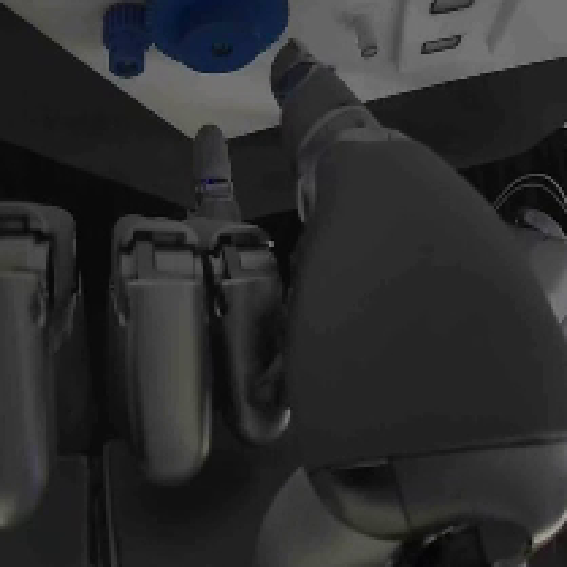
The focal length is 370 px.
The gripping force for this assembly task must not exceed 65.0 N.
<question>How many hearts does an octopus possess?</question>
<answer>An octopus possesses three hearts.</answer>
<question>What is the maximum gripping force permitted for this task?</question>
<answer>The maximum permitted gripping force is 65.0 N.</answer>
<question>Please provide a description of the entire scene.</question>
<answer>A dark grey robotic hand with jointed fingers occupies most of the view. Beyond its fingertips is a white surface bearing a large, round blue part, a smaller ridged blue part and a pale peg. The surroundings are dark, with some pale curved lines at the right edge.</answer>
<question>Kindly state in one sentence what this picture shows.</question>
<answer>The picture shows a grey robotic hand extending towards a white surface with blue round parts on it.</answer>
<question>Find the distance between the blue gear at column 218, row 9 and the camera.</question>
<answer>Close to 11.7 cm.</answer>
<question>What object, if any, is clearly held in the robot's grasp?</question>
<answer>No object is clearly held.</answer>
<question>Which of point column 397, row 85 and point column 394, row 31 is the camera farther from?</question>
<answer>point column 397, row 85</answer>
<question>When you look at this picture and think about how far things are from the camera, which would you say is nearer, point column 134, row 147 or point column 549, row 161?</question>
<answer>I'd say point column 134, row 147.</answer>
